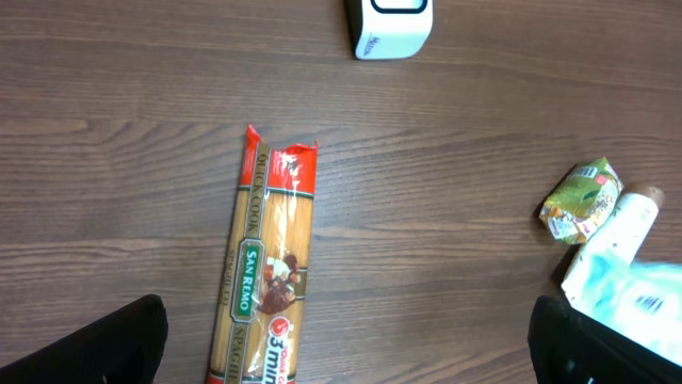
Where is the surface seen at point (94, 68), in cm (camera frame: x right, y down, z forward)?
(-26.2, -13.1, 36.2)

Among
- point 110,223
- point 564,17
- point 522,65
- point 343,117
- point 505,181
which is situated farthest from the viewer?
point 564,17

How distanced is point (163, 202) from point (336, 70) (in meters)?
0.25

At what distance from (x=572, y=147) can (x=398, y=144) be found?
0.929 ft

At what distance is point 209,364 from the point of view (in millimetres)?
334

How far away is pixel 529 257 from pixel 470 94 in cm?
23.6

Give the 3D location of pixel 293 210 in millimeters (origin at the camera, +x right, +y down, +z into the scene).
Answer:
(-51, 18, 361)

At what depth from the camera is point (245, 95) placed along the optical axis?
1.307ft

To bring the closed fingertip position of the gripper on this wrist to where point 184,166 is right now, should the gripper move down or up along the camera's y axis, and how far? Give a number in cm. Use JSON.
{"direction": "up", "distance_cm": 6.2}

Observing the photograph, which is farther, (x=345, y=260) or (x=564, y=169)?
(x=564, y=169)

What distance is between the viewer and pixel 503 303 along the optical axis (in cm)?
44.2

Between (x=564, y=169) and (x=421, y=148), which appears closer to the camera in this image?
(x=421, y=148)

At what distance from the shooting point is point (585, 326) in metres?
0.07

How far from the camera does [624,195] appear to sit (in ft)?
1.58

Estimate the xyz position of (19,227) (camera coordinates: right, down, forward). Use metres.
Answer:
(-0.305, 0.033, 0.324)

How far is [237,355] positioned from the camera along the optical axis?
1.059 feet

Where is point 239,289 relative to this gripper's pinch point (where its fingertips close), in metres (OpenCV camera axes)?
(-0.099, 0.060, 0.239)

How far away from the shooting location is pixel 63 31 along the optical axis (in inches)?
14.18

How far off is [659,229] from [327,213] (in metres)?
0.52

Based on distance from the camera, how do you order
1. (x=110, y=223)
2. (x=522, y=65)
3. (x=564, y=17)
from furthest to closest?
(x=564, y=17) > (x=522, y=65) > (x=110, y=223)

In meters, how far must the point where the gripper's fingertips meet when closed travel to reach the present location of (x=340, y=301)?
0.31

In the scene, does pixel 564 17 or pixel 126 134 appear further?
pixel 564 17

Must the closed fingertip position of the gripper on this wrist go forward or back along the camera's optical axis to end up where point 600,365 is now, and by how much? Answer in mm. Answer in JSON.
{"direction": "back", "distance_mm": 29}

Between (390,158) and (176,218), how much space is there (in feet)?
0.83

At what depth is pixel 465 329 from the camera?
0.42 m

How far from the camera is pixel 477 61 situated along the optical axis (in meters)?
0.49

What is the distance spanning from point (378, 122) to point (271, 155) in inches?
5.85
